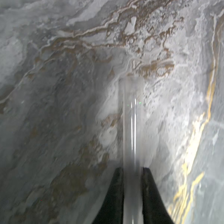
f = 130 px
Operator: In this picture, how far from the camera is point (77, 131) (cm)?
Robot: Approximately 11.1 centimetres
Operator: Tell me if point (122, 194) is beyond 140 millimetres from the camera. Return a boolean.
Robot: False
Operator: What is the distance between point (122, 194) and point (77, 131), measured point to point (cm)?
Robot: Approximately 5.9 centimetres
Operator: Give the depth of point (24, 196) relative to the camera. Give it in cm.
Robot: Approximately 12.1 centimetres
